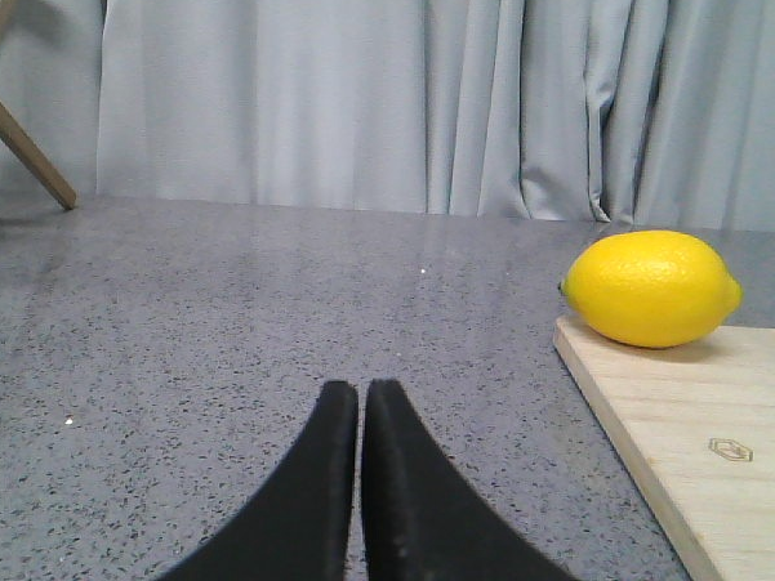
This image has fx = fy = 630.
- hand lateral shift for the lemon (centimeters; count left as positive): -15.5
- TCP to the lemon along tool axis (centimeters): 21.1
